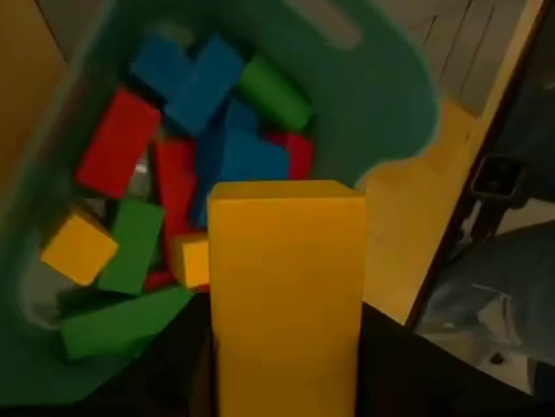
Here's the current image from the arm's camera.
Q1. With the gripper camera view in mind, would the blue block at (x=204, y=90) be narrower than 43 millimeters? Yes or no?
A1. Yes.

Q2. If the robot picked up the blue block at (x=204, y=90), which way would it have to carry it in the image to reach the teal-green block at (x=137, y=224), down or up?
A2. Down.

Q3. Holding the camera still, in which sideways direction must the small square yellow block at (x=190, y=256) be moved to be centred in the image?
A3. Right.

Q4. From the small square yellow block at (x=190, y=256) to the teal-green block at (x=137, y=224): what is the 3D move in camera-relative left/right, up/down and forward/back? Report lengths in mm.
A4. 29 millimeters to the left, then 19 millimeters up, then 10 millimeters back.

